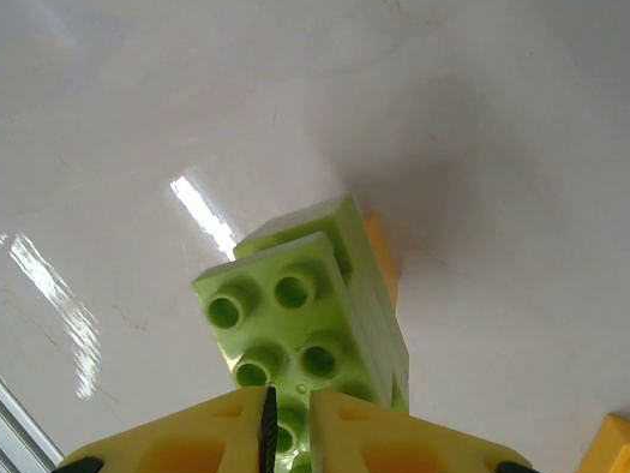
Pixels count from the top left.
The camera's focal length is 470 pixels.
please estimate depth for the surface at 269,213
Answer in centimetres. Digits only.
21.0
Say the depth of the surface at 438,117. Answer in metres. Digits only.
0.185
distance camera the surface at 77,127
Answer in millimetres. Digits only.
219
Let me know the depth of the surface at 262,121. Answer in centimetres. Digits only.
20.0
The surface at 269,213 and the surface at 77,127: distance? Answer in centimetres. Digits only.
10.2
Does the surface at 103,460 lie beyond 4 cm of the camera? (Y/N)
Y.
